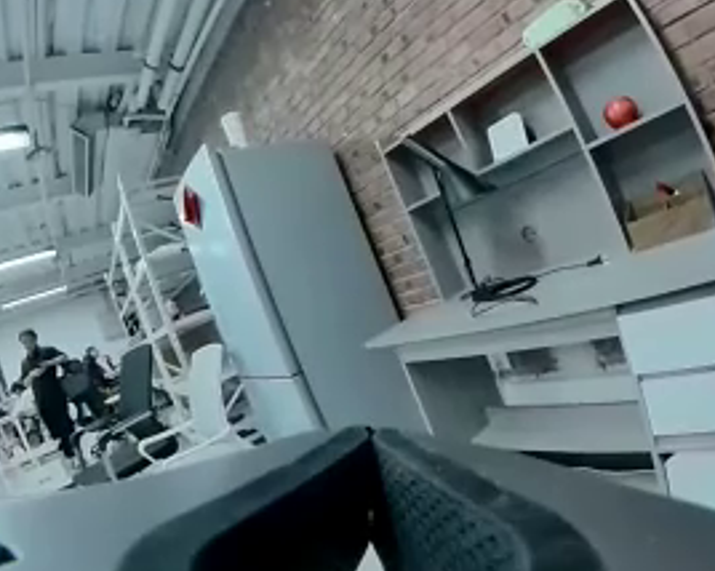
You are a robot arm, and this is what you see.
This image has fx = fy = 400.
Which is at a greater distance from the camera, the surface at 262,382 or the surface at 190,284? surface at 190,284
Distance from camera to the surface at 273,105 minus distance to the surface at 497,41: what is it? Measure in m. 0.95
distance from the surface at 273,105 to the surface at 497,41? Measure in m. 1.31
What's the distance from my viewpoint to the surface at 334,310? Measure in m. 1.48
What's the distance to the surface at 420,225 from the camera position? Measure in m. 1.33
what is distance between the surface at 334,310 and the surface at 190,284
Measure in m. 1.86
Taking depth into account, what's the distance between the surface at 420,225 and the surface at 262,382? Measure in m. 0.84
